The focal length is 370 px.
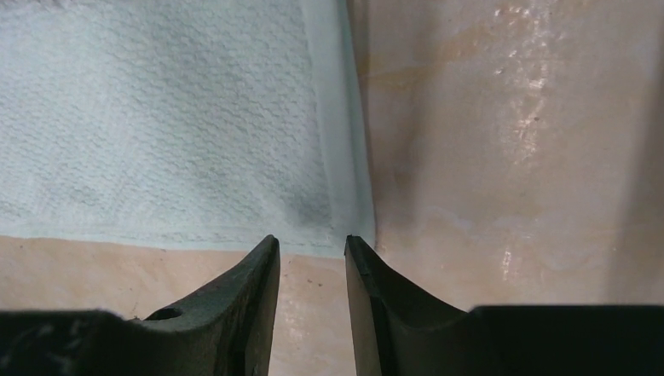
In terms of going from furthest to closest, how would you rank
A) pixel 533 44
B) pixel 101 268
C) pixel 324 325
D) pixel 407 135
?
pixel 101 268, pixel 324 325, pixel 407 135, pixel 533 44

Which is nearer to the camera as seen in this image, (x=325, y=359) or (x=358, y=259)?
(x=358, y=259)

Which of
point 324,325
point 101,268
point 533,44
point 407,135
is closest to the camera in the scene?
point 533,44

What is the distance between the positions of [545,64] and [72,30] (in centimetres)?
17.4

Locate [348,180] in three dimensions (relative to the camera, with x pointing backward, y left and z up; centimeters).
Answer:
(-15.1, -0.7, 0.3)

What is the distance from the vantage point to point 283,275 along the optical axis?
0.624 ft

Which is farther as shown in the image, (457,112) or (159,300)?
(159,300)

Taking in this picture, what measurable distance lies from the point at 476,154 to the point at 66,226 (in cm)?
22.4

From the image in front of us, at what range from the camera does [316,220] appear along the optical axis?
166 millimetres

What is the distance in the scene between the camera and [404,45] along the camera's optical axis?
12.1 centimetres

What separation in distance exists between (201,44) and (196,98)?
2.1cm

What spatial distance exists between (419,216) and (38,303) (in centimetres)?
29.3

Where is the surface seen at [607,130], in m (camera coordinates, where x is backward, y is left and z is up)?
(-0.119, -0.089, 0.018)

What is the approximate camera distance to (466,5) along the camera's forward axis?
0.11m

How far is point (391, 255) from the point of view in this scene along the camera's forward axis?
0.17 metres

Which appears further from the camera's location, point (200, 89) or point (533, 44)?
point (200, 89)

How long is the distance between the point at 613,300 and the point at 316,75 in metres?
0.15

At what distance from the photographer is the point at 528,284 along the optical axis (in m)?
0.16

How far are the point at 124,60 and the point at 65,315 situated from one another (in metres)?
0.14

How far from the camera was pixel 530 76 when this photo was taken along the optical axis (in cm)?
11.7

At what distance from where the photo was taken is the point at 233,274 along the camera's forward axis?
10.0 cm

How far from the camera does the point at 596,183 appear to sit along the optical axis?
5.07 inches

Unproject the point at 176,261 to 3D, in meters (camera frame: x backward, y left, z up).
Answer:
(-0.204, 0.087, -0.041)
